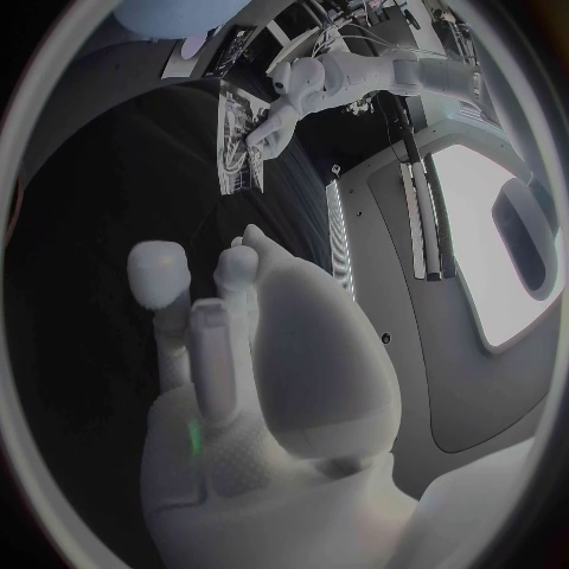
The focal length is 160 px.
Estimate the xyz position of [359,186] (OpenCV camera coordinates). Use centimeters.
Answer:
(122.8, -120.6, 214.3)

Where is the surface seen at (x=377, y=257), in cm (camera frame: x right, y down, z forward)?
(102.0, -21.3, 149.9)

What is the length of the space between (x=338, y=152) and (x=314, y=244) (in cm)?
188.9

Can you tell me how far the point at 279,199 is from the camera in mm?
1200

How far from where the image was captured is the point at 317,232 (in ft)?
5.554

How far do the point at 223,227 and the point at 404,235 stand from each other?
1732 mm

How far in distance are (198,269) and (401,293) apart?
152.8cm

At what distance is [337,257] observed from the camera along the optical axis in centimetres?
185.1

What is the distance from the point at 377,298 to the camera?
1326 mm

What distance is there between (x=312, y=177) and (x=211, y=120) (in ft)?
5.417

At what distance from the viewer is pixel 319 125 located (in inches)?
84.41

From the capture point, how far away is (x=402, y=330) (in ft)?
3.444

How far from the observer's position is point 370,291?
140.9 cm

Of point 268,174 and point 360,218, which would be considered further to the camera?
point 360,218

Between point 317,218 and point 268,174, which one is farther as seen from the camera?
point 317,218

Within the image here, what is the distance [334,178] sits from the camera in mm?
2631

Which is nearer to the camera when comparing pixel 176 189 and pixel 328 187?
pixel 176 189

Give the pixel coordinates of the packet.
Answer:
[242, 147]
